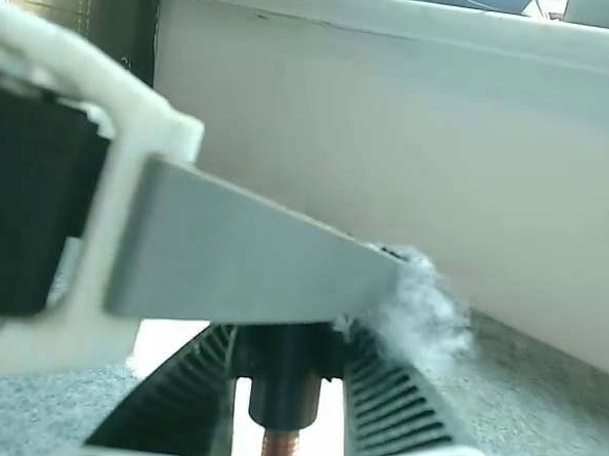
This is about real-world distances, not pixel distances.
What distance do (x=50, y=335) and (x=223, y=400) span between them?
39 millimetres

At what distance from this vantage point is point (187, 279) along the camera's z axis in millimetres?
72

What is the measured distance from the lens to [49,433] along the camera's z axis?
259 millimetres

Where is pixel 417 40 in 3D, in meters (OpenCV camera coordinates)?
(0.112, -0.186, 0.463)

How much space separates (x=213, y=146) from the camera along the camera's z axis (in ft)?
2.22

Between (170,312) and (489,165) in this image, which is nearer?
(170,312)

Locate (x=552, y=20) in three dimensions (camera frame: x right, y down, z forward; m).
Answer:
(0.200, -0.168, 0.373)

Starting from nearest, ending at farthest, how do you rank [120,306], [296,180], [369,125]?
[120,306] < [369,125] < [296,180]

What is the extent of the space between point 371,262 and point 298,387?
36 millimetres

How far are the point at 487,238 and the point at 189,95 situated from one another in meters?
0.46

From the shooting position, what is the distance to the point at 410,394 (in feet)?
0.30

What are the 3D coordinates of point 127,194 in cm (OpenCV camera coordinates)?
(-2.4, -0.5, 6.4)

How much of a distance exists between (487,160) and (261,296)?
41.0 cm

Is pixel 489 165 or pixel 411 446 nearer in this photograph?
pixel 411 446

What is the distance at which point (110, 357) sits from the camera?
0.221 ft

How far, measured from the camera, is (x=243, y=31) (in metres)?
0.60

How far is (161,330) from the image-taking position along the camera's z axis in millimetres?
357

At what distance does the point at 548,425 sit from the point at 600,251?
16.0 centimetres

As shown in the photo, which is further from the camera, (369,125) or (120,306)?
(369,125)

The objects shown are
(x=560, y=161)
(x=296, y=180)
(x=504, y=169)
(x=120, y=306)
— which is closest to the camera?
(x=120, y=306)

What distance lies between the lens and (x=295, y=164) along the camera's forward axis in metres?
0.59

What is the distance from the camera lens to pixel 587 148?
39.2 centimetres
